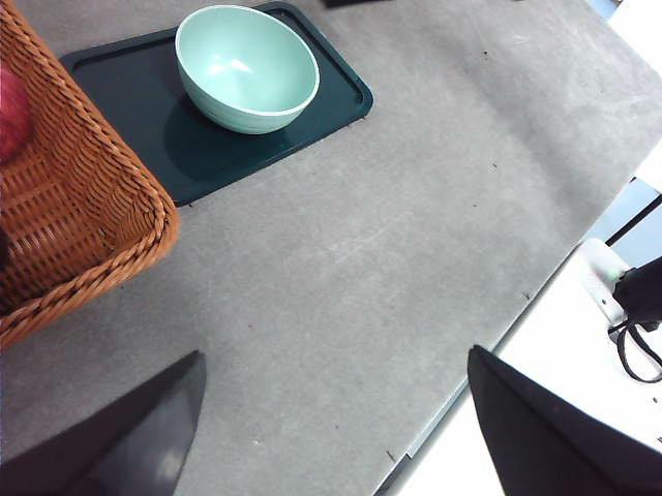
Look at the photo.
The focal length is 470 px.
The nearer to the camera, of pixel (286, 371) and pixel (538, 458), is pixel (538, 458).
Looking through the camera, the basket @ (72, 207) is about 0.33 m away.
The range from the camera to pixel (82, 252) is 0.32 m.
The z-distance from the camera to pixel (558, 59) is 0.71 m.
